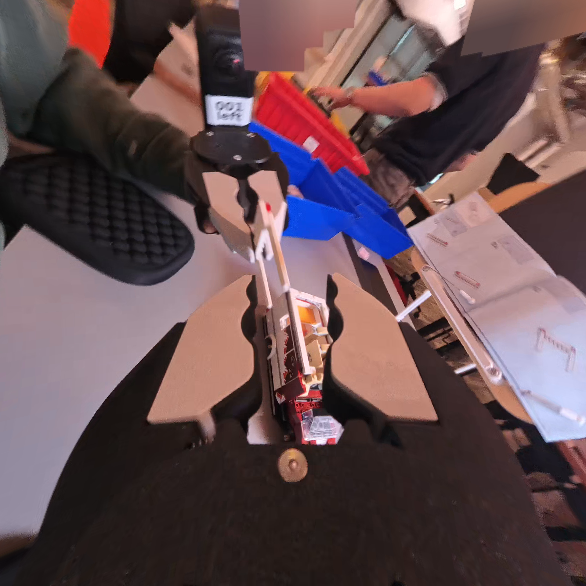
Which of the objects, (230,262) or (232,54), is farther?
(230,262)

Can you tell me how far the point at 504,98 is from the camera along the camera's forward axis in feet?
2.587

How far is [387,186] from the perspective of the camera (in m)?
0.967

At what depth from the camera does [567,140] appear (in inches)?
144.15

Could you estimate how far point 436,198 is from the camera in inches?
187.79

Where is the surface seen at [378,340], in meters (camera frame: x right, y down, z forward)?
(0.030, 0.016, 0.085)

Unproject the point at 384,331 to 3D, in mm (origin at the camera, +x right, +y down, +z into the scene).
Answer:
(33, 14, 89)

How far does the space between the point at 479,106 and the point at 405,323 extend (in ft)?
3.584

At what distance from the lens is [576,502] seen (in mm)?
1063

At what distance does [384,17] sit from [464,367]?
5.619 metres

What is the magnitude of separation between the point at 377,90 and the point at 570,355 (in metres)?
0.910

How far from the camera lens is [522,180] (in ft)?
5.166

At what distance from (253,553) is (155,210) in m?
0.357

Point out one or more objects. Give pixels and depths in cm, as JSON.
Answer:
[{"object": "brick model", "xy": [298, 348], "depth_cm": 27.1}, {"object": "booklet", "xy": [507, 301], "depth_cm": 36.3}]

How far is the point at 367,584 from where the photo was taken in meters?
0.037

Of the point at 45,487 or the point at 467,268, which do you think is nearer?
the point at 45,487

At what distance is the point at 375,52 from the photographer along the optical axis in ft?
13.318

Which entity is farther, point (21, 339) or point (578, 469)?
point (578, 469)
